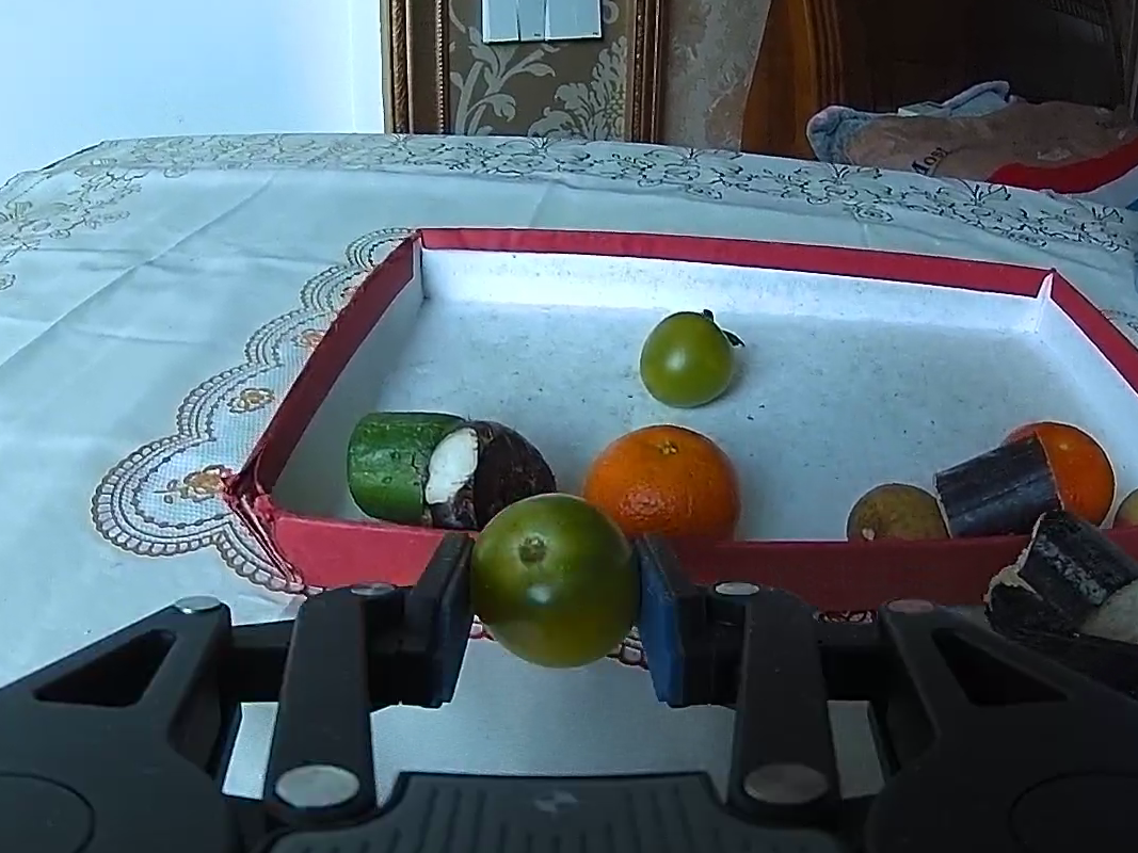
In a horizontally flipped print of this photo, which half, left or right, should you tell a friend to check for the part of the red-rimmed tray located at column 884, row 365?
left

Pulling the red-rimmed tray located at column 884, row 365 toward the side edge of the photo it's farthest from: left or right?
left

